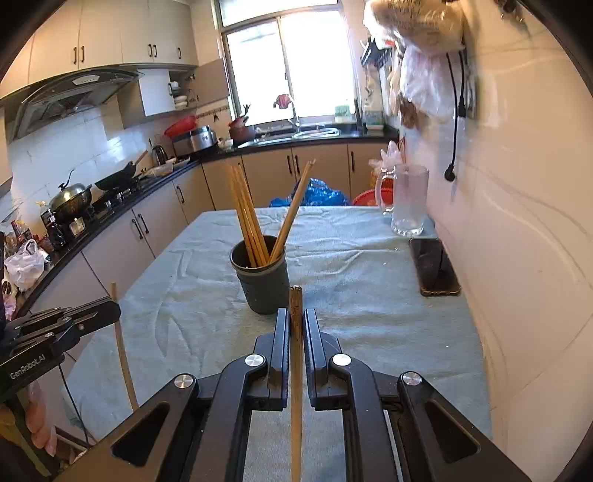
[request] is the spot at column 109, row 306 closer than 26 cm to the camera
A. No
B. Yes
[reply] B
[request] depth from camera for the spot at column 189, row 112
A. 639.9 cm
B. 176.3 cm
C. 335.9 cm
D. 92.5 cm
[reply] B
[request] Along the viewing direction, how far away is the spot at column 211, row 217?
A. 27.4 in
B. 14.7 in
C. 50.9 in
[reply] A
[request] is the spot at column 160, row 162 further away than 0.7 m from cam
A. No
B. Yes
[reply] B
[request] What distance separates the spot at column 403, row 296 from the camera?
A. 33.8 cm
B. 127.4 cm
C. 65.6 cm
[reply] A
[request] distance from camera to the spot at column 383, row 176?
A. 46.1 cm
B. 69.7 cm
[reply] A
